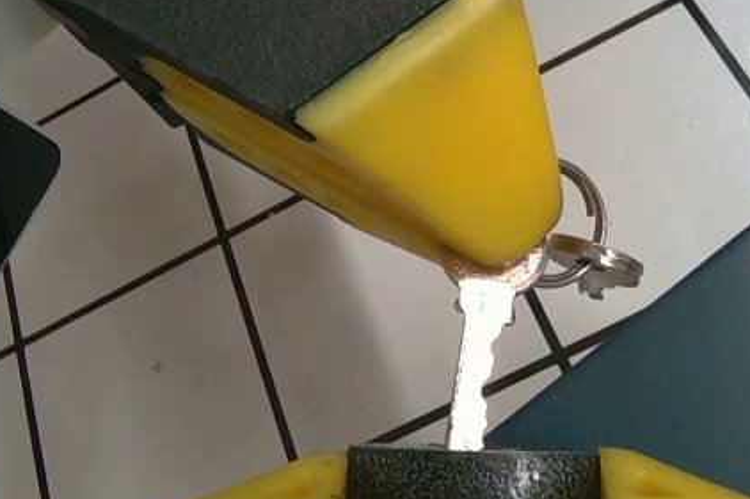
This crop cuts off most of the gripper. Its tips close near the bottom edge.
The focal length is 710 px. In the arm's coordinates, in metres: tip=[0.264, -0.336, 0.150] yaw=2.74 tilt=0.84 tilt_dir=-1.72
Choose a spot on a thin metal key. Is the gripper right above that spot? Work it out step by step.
Thin metal key: pixel (487, 292)
Spot straight below the gripper: (465, 490)
Gap right in the image ≈ 0.002 m
Gap up in the image ≈ 0.028 m
Image right, in the arm's axes = (cos(yaw), sin(yaw)) = (cos(2.74), sin(2.74)) = (-0.920, 0.391)
Image up, in the arm's axes = (-sin(yaw), cos(yaw)) = (-0.391, -0.920)
Move = gap right × image right + gap up × image up = 0.002 × (-0.920, 0.391) + 0.028 × (-0.391, -0.920) = (-0.013, -0.025) m
Target = tip + move = (0.264, -0.336) + (-0.013, -0.025) = (0.251, -0.361) m
Length of the move = √((-0.013)² + (-0.025)²) = 0.028 m
Lined up (within 0.02 m)? 0.028 ≥ 0.02, so no
